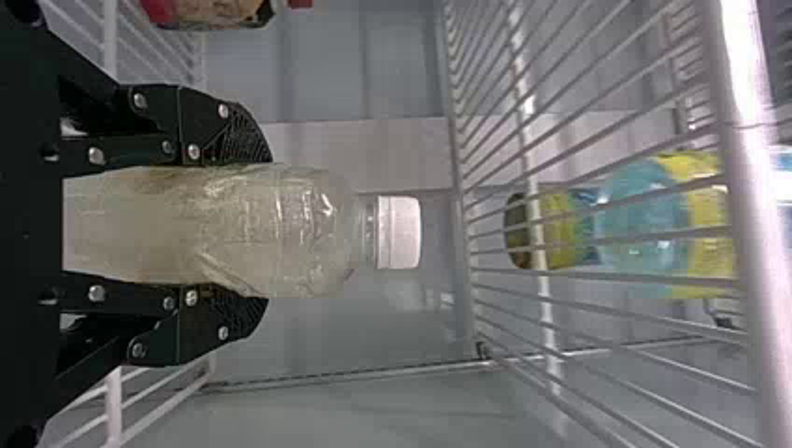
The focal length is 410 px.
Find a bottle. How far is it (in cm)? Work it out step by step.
Position in the image: (266, 228)
Edges: (241, 167), (241, 294)
Apparent size = 294 - 167 = 127 px
Physical size ≈ 4.6 cm
Distance from the camera = focal length · physical size / apparent size = 410 · 4.6 / 127 = 14.9 cm
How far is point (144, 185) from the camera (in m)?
0.132
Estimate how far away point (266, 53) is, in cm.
47.0
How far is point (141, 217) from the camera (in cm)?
13.3
